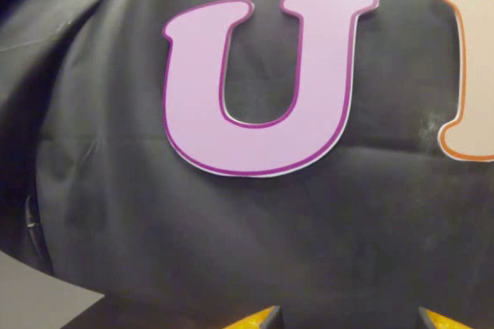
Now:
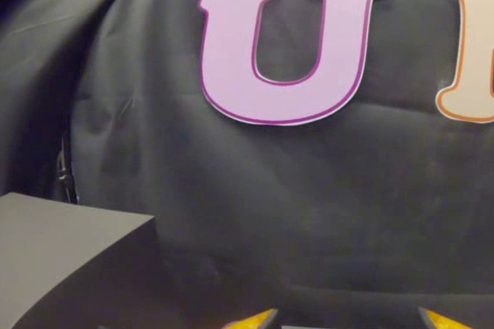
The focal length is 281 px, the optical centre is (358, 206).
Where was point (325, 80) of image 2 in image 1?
[305, 118]
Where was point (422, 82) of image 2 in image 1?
[418, 115]
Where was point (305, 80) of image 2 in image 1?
[282, 121]
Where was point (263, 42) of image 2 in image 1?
[233, 74]
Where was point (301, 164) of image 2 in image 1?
[283, 220]
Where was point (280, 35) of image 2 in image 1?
[251, 65]
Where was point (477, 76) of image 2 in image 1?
[482, 106]
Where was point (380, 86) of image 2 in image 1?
[371, 124]
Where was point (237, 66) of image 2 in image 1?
[203, 104]
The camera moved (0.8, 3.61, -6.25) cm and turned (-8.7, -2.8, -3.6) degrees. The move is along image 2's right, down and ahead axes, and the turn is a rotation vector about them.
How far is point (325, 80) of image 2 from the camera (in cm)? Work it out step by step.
In image 1: (305, 118)
Lens distortion: too large to triangulate
Depth ≈ 34.7 cm
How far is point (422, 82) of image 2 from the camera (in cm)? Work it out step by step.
In image 1: (418, 115)
Lens distortion: too large to triangulate
Depth ≈ 34.4 cm
